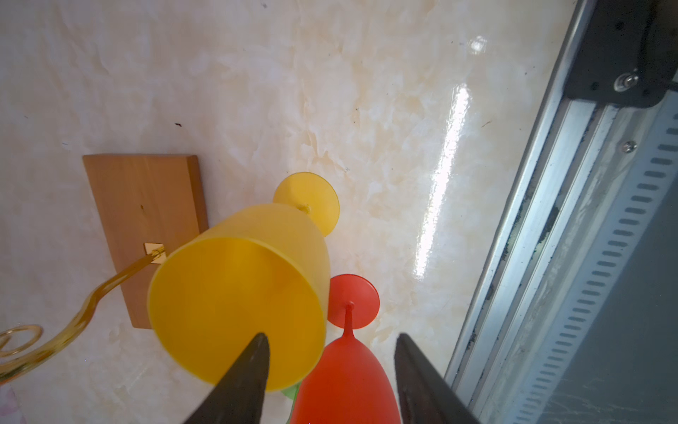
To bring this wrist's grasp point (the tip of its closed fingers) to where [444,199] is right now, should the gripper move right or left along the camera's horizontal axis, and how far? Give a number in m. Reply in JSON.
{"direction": "right", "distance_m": 0.118}

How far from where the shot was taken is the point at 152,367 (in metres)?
0.369

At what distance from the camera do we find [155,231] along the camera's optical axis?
271 mm

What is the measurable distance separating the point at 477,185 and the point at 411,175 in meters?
0.067

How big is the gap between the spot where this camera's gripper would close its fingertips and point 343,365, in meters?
0.099

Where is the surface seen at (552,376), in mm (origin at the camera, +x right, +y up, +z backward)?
(274, -192, -293)

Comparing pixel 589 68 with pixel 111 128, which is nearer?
pixel 589 68

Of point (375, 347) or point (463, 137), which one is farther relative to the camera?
point (375, 347)

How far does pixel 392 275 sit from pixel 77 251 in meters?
0.413

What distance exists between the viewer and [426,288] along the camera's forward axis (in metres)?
0.281

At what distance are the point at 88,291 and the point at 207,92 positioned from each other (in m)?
0.325

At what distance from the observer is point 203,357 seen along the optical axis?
0.128m

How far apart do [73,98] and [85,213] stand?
0.419 feet

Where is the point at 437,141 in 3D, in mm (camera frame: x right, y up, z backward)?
(104, 64, -232)

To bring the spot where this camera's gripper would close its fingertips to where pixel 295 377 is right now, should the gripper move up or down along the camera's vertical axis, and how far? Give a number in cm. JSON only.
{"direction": "down", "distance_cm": 2.7}

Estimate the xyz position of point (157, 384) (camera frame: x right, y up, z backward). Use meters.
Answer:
(-0.279, -0.261, -0.380)

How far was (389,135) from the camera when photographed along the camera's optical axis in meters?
0.235

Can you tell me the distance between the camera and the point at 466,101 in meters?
0.220

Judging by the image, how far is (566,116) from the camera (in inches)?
8.47

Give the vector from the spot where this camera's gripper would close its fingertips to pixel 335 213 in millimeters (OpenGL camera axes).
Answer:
(4, 48, -167)

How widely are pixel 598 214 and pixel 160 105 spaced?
1.492 feet

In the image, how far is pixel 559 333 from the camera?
0.903ft

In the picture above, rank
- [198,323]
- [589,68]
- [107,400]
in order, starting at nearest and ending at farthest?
[198,323], [589,68], [107,400]

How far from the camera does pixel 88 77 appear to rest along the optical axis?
0.247 m

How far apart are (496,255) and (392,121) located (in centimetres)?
18.0

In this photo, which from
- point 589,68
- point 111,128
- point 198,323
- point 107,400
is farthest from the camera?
point 107,400

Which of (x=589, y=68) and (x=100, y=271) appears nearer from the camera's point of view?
(x=589, y=68)
